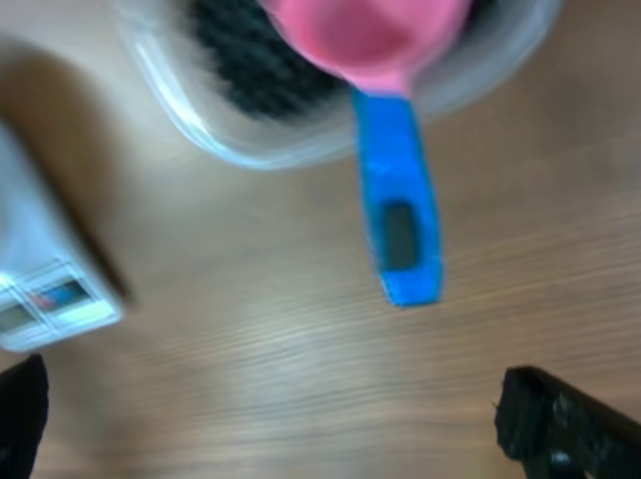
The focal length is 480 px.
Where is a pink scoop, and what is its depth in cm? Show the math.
Position in the image: (366, 5)
Edge pixels: (276, 20), (462, 20)
Span in the image = 462 - 276 = 186 px
Physical span ≈ 7.1 cm
Depth = focal length × physical span / span in the image = 480 × 7.1 / 186 = 18.3 cm
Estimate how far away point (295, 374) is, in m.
0.359
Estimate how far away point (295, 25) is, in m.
0.190
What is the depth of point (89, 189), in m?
0.348
